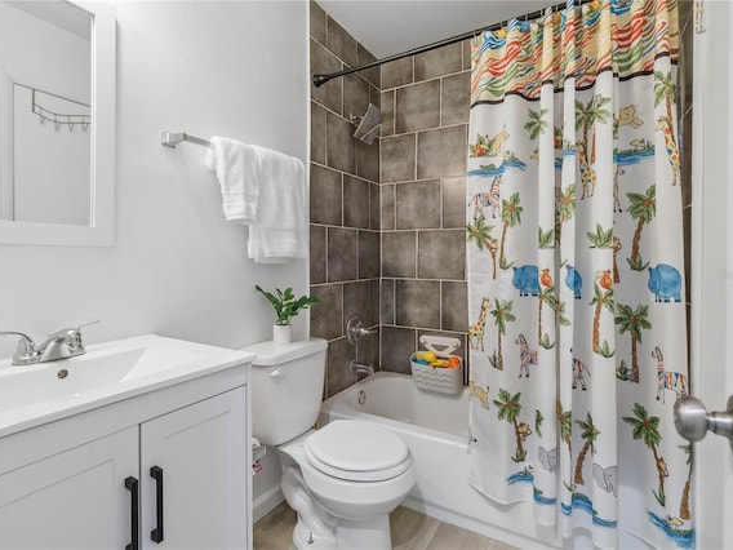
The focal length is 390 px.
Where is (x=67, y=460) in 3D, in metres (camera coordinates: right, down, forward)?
(-0.56, 0.34, 0.71)

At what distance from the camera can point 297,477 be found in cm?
165

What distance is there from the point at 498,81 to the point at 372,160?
3.50 feet

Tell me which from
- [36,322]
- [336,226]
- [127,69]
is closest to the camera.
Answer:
[36,322]

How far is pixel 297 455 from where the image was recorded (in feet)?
5.09

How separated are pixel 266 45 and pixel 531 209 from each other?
1377 mm

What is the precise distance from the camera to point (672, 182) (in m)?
1.30

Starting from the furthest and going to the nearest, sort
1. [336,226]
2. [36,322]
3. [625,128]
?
1. [336,226]
2. [625,128]
3. [36,322]

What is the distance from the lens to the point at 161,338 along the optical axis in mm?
1233

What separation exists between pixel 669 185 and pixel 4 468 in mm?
1834

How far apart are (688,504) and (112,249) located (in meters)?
2.02

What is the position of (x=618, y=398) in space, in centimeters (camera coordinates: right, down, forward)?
(94, 46, 148)

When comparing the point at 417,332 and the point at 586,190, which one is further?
the point at 417,332

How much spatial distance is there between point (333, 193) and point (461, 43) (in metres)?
1.21

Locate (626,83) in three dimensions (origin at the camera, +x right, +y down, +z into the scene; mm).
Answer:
(935, -691, 1437)

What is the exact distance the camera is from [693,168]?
1208 mm

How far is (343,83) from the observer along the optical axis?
7.44 ft

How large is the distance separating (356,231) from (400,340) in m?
0.78

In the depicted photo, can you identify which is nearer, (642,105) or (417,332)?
(642,105)

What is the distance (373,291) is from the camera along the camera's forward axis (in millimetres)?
2594

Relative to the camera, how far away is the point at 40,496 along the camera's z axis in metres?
0.68

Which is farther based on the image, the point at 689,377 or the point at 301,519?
the point at 301,519

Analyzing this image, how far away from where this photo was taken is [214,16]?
1519mm
